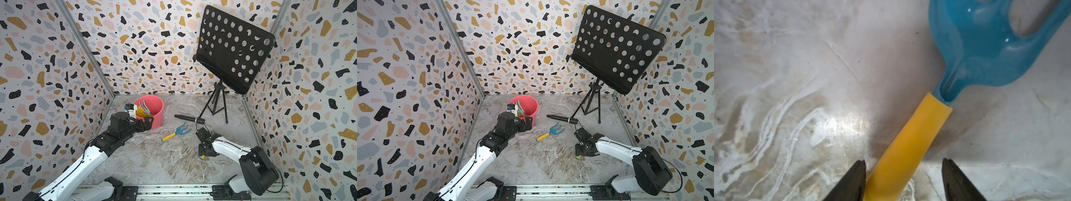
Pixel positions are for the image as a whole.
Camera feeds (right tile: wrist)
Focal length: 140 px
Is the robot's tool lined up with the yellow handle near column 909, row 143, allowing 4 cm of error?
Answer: yes
